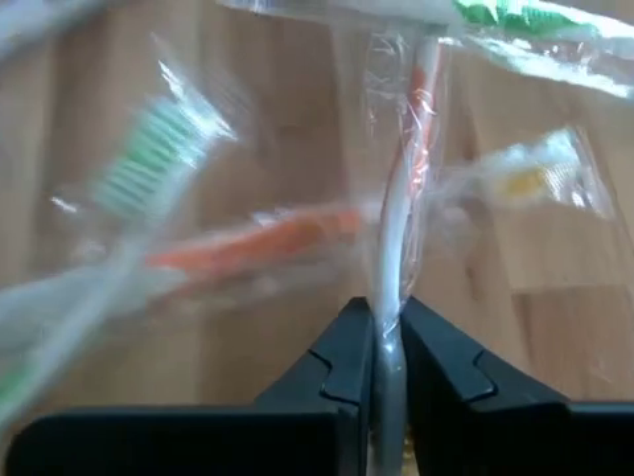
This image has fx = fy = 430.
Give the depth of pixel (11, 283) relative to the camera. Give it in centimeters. 11.6
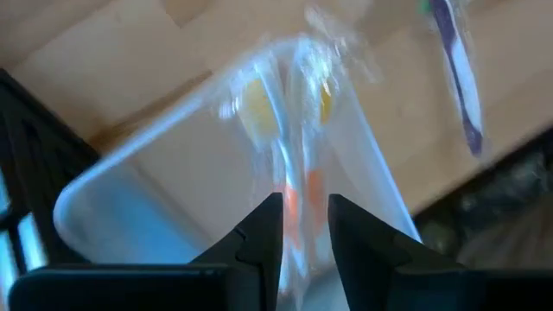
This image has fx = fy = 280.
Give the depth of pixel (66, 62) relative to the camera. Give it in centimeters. 14.3
